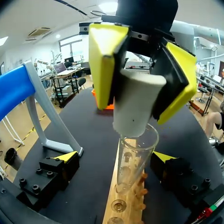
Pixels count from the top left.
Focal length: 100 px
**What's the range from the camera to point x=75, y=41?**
431.4 cm from the camera.

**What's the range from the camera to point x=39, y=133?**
24.9 cm from the camera.

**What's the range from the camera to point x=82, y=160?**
24.5 cm from the camera.

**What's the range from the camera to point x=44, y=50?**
359.9 cm from the camera.

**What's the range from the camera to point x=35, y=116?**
21.5 cm from the camera.

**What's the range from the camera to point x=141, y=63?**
214.6 cm from the camera.

